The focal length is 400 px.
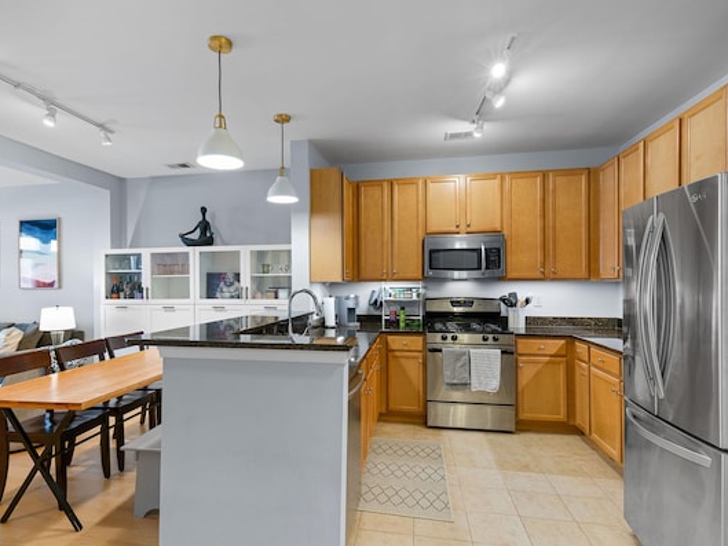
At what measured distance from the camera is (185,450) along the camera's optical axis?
184 centimetres

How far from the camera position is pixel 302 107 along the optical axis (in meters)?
3.00

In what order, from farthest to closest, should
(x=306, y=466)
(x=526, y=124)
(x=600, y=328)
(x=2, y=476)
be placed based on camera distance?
(x=600, y=328), (x=526, y=124), (x=2, y=476), (x=306, y=466)

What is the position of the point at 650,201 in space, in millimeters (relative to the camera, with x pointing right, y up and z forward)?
(1361, 343, 2046)

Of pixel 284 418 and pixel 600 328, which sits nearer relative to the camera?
pixel 284 418

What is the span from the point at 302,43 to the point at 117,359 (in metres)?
2.65

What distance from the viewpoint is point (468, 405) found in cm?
377

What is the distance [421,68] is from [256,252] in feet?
8.99

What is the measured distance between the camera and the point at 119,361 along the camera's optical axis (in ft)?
9.78

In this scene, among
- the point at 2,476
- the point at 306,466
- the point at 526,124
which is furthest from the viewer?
the point at 526,124

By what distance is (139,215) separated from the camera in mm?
5017

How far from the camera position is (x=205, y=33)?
2042 millimetres

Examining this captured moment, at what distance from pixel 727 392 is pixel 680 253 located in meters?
0.57

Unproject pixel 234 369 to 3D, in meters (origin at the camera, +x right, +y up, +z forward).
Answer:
(-0.60, -0.44, 1.82)

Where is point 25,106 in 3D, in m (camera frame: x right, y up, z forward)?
(-2.52, 1.24, 2.79)

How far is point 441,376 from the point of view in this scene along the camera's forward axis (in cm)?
377

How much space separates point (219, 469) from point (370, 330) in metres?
2.19

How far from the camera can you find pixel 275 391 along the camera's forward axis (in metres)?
1.81

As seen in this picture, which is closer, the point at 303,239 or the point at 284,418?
the point at 284,418

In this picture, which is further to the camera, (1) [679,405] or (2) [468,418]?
(2) [468,418]

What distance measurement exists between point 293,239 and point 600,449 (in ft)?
9.90

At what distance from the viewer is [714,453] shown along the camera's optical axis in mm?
1677

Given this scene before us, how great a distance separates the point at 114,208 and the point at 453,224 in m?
4.14
